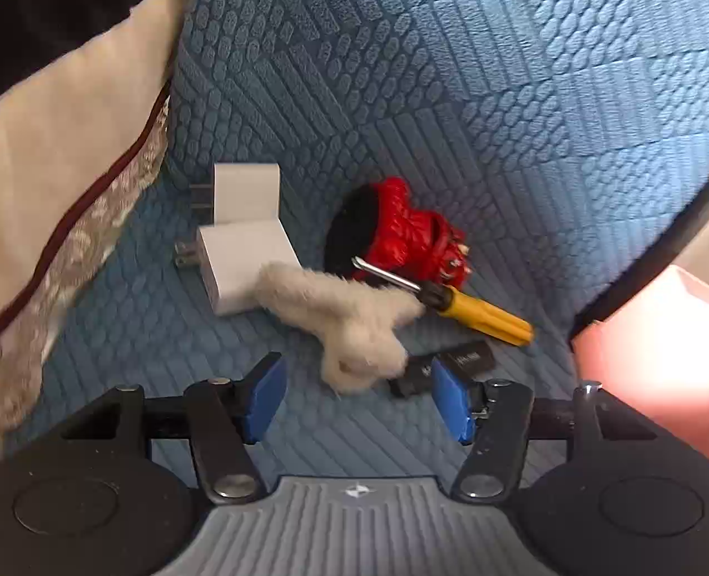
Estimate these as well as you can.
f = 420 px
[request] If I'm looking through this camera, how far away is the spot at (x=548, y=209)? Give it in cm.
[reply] 24.8
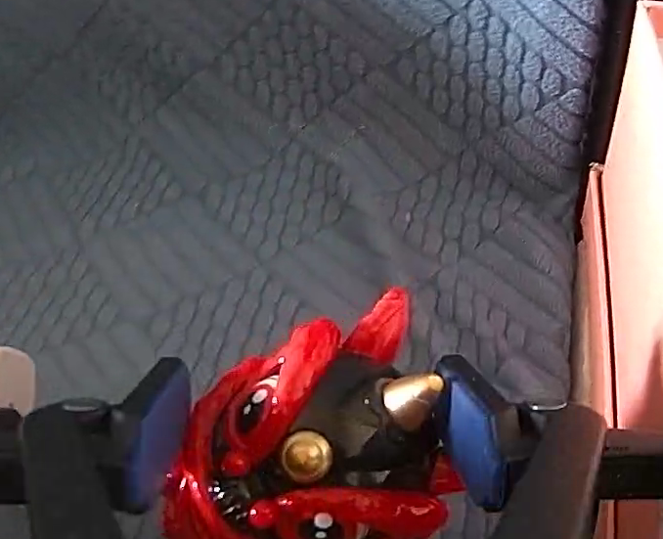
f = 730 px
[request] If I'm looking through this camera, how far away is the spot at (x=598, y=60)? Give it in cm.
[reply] 28.4
